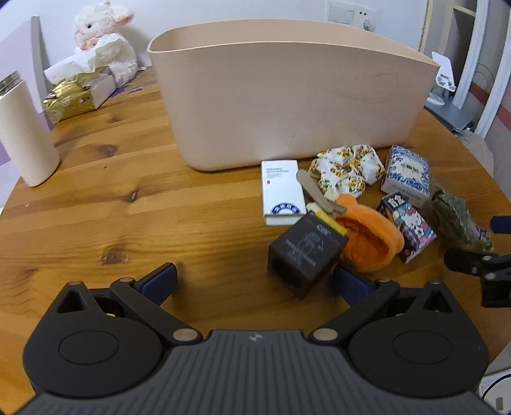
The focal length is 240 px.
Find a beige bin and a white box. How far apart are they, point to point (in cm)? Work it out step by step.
Beige bin: pixel (251, 91), depth: about 15.5 cm
White box: pixel (283, 193), depth: about 18.3 cm
Offset across the image: about 7.6 cm
Depth offset = 18.3 - 15.5 = 2.8 cm
Straight-line distance = sqrt(offset across the image^2 + depth offset^2) = sqrt(7.6^2 + 2.8^2) = 8.1 cm
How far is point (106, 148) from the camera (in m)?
0.26
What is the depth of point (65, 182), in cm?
22.1
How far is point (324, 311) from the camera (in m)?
0.14
